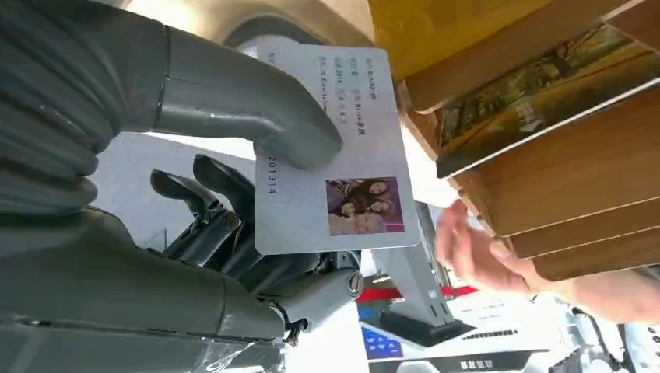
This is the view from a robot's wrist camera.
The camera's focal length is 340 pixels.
> At what distance from the camera does the point at (440, 97) appear? Measure in centimetres.
13.5 centimeters
